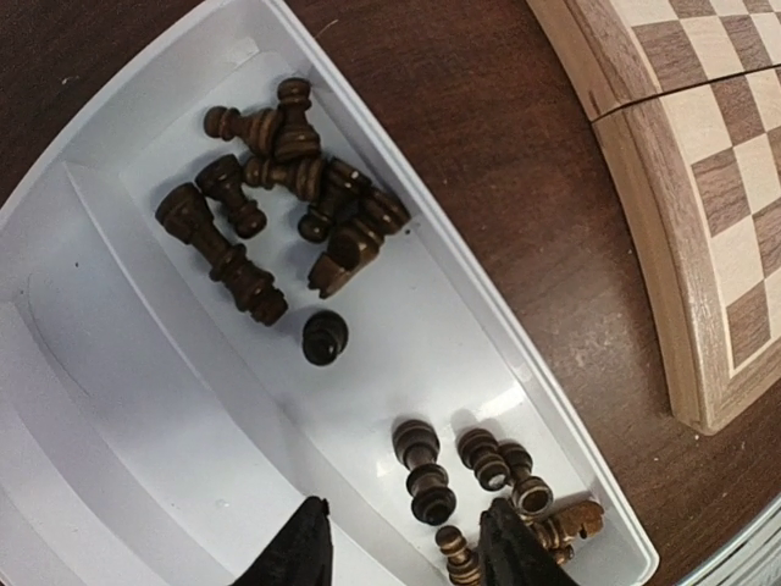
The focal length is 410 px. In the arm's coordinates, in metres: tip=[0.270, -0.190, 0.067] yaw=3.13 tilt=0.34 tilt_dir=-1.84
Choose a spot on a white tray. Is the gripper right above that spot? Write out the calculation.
White tray: pixel (169, 426)
Where the gripper would land: (394, 442)
Gap right in the picture ≈ -0.089 m
Gap up in the picture ≈ 0.000 m
Picture right, in the arm's axes = (cos(yaw), sin(yaw)) = (cos(3.13), sin(3.13)) = (-1.000, 0.012)
Picture up, in the arm's axes = (-sin(yaw), cos(yaw)) = (-0.012, -1.000)
Move = gap right * picture right + gap up * picture up = -0.089 * (-1.000, 0.012) + 0.000 * (-0.012, -1.000) = (0.089, -0.001) m
Target = tip + move = (0.270, -0.190) + (0.089, -0.001) = (0.359, -0.191) m
Distance to move = sqrt(0.089^2 + (-0.001)^2) = 0.089 m
Lined up (within 0.02 m)? 0.089 >= 0.02, so no
